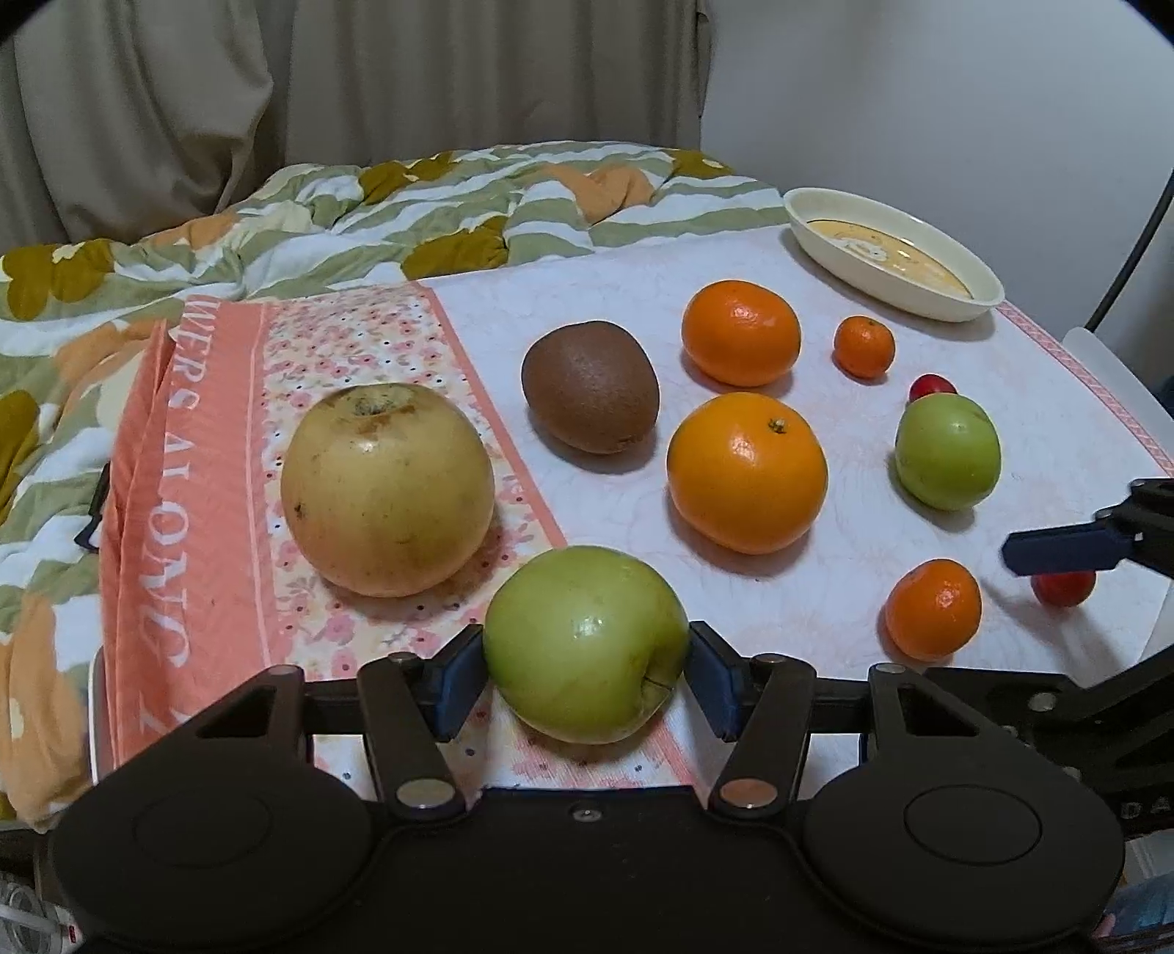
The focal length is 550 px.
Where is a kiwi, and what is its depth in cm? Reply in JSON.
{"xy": [589, 385], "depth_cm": 20.5}
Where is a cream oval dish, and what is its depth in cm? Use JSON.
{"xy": [874, 282], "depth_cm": 31.4}
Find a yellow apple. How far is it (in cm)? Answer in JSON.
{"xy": [385, 489], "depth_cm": 14.6}
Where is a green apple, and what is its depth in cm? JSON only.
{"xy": [587, 638], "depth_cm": 12.3}
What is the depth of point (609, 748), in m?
0.154
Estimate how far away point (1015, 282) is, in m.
0.686
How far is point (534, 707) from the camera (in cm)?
12.6
